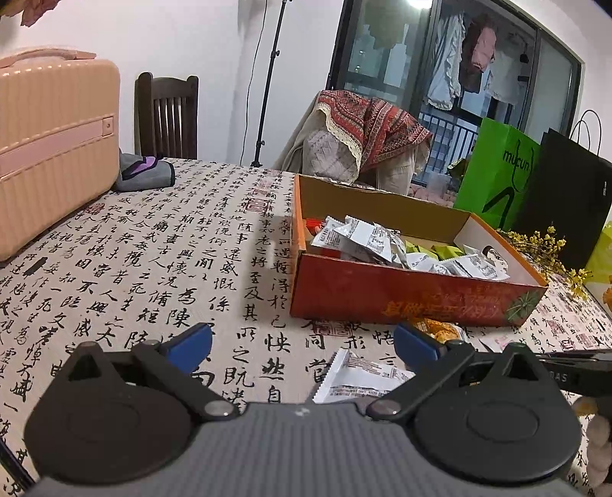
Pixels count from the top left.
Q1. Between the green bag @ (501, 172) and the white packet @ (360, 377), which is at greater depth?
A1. green bag

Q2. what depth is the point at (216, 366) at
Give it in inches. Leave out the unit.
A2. 7.9

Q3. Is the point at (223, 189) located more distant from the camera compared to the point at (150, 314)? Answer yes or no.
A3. yes

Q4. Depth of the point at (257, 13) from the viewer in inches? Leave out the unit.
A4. 48.9

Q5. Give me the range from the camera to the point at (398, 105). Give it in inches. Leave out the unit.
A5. 72.9

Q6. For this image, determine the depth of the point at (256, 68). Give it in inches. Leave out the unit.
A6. 55.9

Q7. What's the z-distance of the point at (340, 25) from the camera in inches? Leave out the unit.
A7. 57.5

